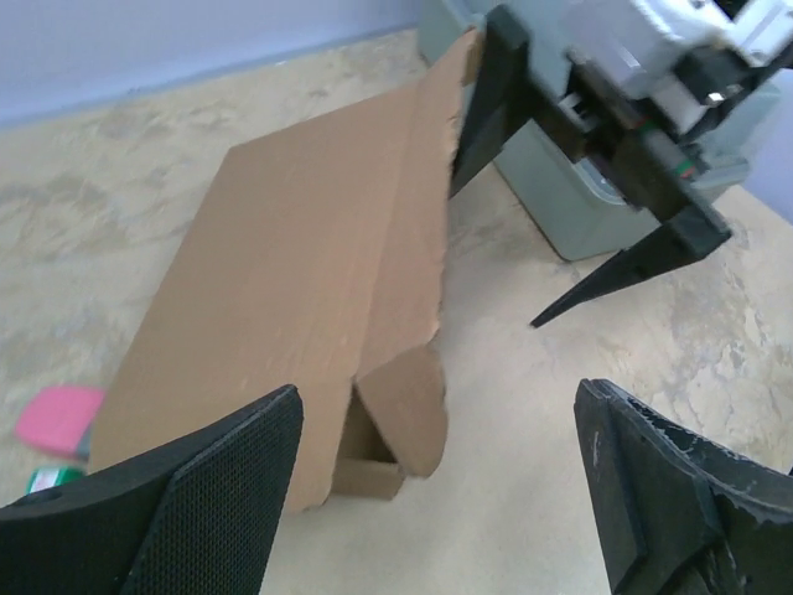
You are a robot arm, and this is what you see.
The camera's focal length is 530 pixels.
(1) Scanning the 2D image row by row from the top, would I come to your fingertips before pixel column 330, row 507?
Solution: Yes.
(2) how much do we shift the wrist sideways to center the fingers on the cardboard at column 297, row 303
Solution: Left 9.0 centimetres.
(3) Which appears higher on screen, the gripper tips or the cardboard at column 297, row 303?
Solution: The cardboard at column 297, row 303.
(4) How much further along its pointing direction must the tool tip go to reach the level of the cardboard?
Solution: 11.6 centimetres.
